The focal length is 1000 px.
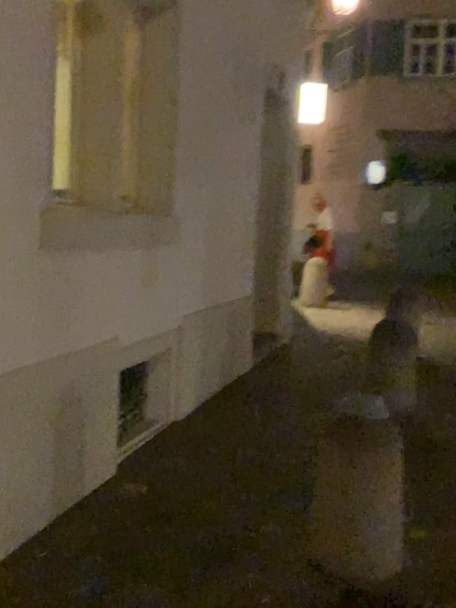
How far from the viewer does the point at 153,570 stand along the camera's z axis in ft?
13.0

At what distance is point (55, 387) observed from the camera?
4389 mm

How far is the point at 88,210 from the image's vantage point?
4.84 metres

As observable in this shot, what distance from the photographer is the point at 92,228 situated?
15.5ft

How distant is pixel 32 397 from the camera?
416 centimetres

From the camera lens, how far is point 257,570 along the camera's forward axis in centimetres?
406

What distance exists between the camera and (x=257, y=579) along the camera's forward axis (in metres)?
3.96

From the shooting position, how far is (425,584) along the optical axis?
408 centimetres

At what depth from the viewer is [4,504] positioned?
156 inches
